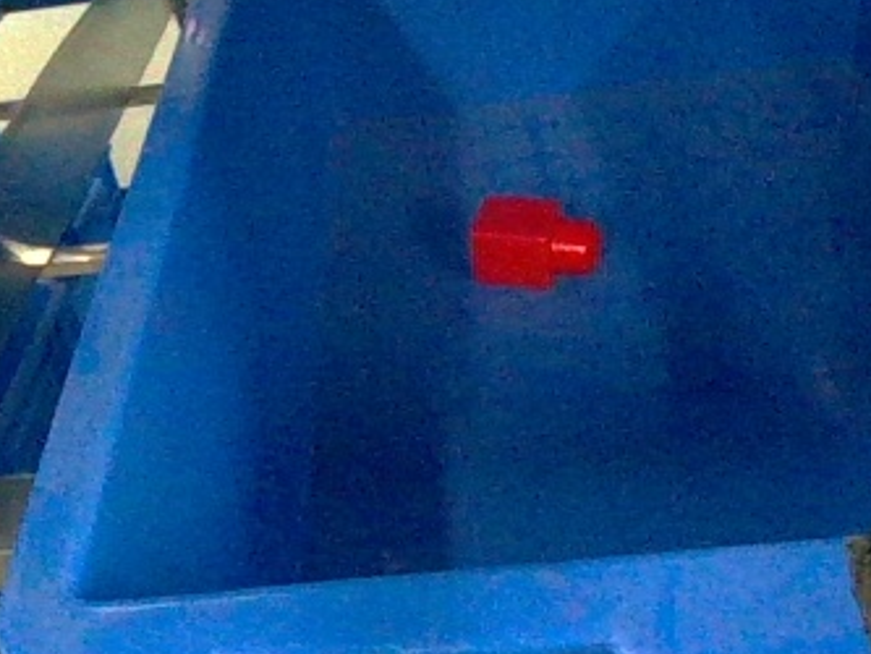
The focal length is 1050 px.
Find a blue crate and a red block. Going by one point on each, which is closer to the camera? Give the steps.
Blue crate: at (338, 629), depth ~ 18.3 cm
Red block: at (532, 244), depth ~ 49.7 cm
Compare the depths: 18.3 < 49.7
Answer: blue crate
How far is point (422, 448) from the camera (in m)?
0.45
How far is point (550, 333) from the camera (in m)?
0.49
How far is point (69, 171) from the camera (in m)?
0.72
